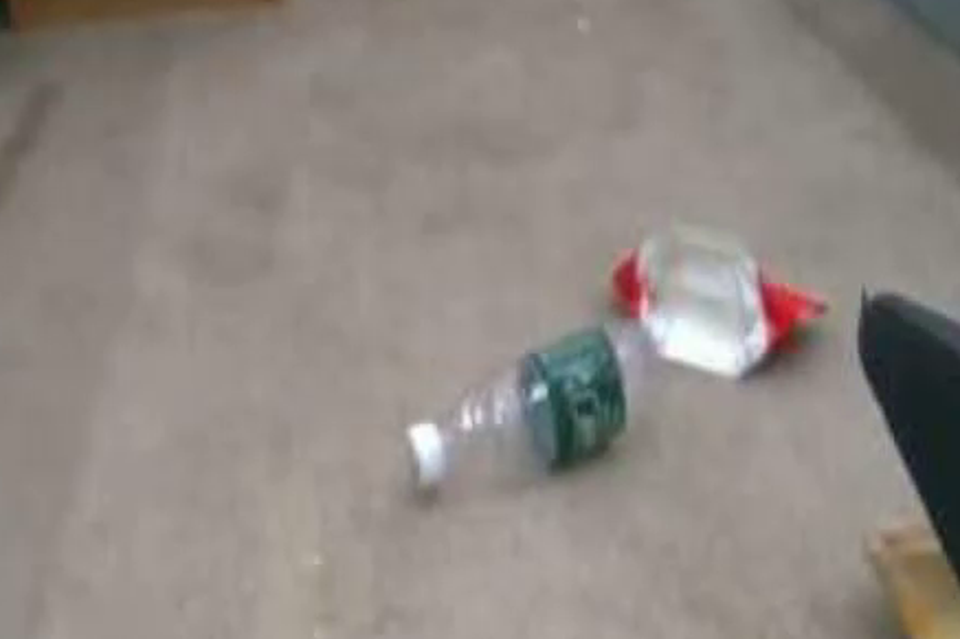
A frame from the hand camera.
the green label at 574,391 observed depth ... 72 centimetres
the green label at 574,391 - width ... 7 centimetres
